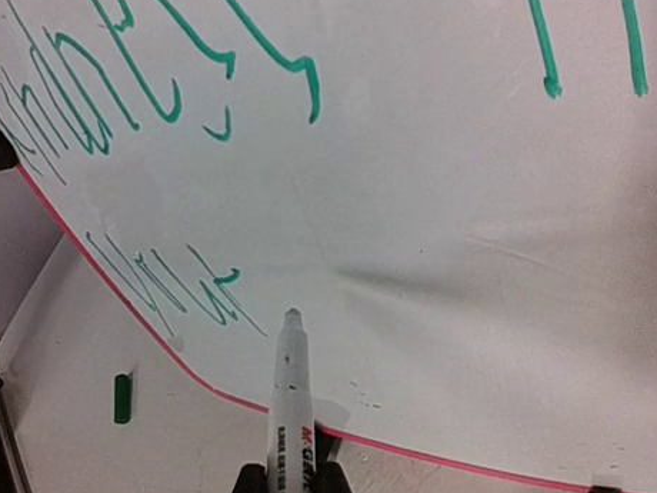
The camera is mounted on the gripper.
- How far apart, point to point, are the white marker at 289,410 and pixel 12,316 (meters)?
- I get 0.684m.
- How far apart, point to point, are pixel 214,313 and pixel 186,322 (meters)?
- I get 0.036m.
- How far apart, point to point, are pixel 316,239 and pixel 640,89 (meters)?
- I get 0.093m.
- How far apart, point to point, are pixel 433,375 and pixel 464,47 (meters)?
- I get 0.115m.
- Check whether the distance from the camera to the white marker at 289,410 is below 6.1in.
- Yes.
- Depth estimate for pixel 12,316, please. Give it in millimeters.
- About 613mm from the camera.
